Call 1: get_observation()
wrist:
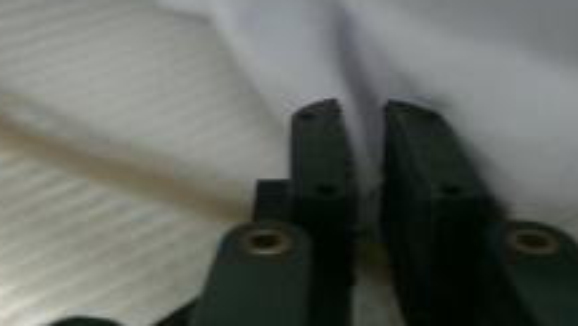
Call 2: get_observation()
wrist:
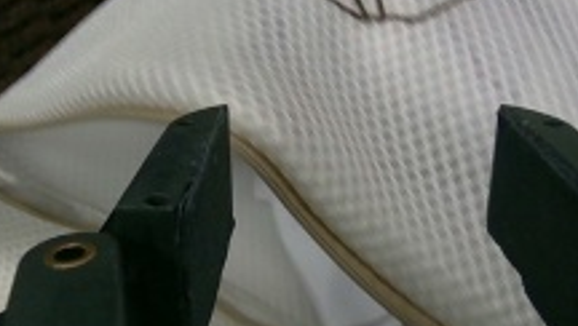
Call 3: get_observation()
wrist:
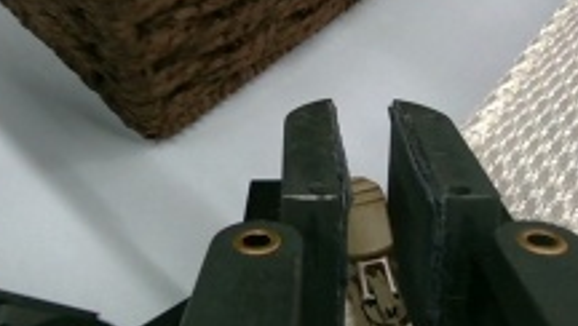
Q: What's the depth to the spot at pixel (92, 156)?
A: 6.7 in
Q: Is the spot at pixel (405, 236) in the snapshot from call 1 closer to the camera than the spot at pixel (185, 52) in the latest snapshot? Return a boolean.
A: True
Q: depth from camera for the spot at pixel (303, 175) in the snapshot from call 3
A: 3.1 in
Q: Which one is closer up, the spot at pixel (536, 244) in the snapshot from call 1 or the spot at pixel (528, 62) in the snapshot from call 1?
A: The spot at pixel (536, 244) in the snapshot from call 1
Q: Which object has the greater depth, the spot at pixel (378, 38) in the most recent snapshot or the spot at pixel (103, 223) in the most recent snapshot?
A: The spot at pixel (378, 38) in the most recent snapshot
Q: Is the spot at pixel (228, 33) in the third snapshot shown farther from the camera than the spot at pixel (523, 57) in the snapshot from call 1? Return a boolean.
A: True
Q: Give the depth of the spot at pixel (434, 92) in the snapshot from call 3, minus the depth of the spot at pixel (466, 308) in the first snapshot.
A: 4.0 in
